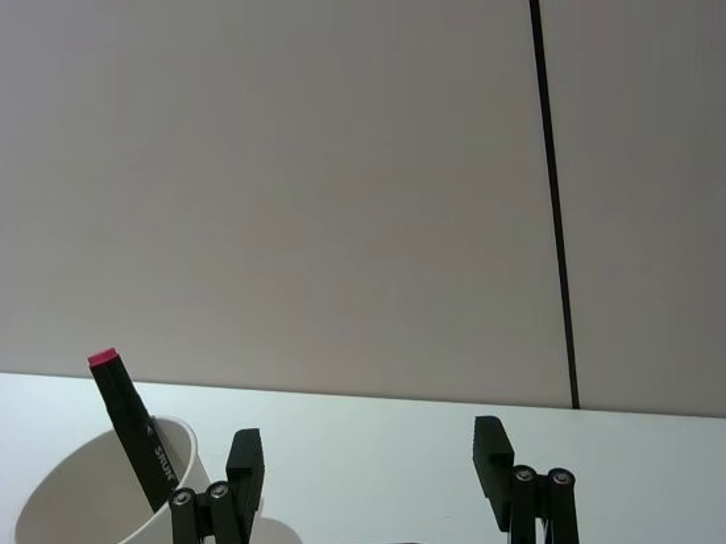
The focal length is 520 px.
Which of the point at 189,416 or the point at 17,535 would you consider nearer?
the point at 17,535

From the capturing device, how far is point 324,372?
0.42 meters

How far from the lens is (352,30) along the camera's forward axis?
10.43 inches

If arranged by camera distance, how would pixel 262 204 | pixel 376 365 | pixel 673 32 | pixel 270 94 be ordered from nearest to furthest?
1. pixel 673 32
2. pixel 270 94
3. pixel 262 204
4. pixel 376 365

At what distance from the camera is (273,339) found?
0.42 metres

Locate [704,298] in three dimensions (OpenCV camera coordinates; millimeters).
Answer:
(178, 14, 271)

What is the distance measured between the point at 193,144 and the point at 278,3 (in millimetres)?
114

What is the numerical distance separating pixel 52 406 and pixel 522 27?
538 mm

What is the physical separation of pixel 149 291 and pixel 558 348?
0.34 metres

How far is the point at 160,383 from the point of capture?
1.632ft

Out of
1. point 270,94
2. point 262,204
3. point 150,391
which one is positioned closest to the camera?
point 270,94

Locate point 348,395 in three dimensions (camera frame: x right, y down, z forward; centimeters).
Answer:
(-1.2, 10.3, 42.7)

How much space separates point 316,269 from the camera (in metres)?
0.36

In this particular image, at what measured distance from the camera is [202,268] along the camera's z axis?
40.9cm

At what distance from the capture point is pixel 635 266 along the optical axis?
27.6 centimetres

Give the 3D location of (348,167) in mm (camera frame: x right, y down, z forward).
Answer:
(-9, -62, 310)

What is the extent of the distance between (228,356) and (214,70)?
0.820 feet

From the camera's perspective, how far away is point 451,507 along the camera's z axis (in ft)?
1.03

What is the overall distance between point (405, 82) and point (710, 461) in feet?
0.90

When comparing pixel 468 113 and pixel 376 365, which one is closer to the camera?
pixel 468 113

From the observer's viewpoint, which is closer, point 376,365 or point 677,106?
point 677,106

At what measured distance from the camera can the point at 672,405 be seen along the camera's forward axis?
31.6 centimetres

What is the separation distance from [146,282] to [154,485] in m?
0.24
